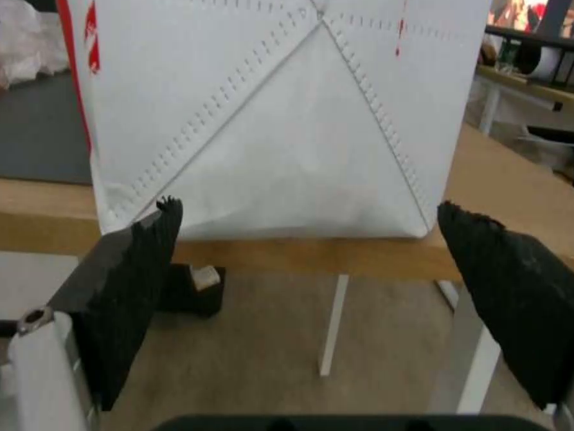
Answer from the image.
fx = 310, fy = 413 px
Tell me the distance between the camera and point (94, 49).
(A) 26.4 cm
(B) 14.4 cm
(B) 14.4 cm

So how far away from us is point (453, 229) in this picture?
(A) 11.8 cm
(B) 3.2 cm
(C) 6.2 cm
(D) 22.6 cm
(A) 11.8 cm

Is point (155, 121) at less than 9 cm from the camera?
(A) Yes
(B) No
(B) No

Point (295, 330) is less than 86 cm from camera, true?
(A) Yes
(B) No
(B) No

Please give distance of point (213, 300) from point (432, 343).
(A) 299.3 cm
(B) 90.6 cm
(C) 164.7 cm
(D) 49.9 cm
(B) 90.6 cm

